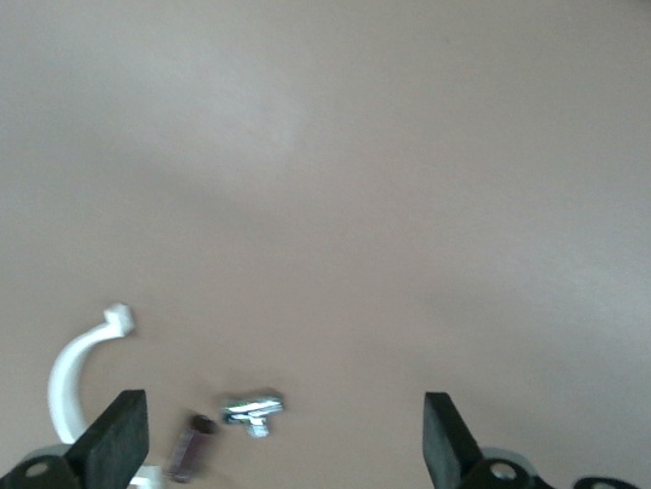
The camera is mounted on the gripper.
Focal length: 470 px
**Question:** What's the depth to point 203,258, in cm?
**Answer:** Close to 46.2 centimeters.

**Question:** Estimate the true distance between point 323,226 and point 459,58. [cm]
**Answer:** It's about 19.3 centimeters.

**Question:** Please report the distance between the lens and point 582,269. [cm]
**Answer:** 42.0 centimeters from the camera.

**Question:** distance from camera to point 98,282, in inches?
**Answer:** About 18.9 inches.

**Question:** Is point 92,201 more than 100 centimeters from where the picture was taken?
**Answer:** no

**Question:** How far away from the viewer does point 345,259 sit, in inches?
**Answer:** About 17.5 inches from the camera.

